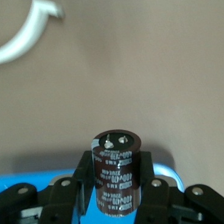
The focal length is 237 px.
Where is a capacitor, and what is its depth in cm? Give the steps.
Position in the image: (116, 177)
Edges: (116, 129), (116, 216)
Size in pixels = 216 − 129 = 87 px
True size ≈ 5.1 cm
Distance from the camera = focal length × true size ÷ size in pixels = 237 × 5.1 ÷ 87 = 13.9 cm
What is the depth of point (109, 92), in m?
0.30
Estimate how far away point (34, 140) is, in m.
0.31
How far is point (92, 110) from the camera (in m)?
0.31
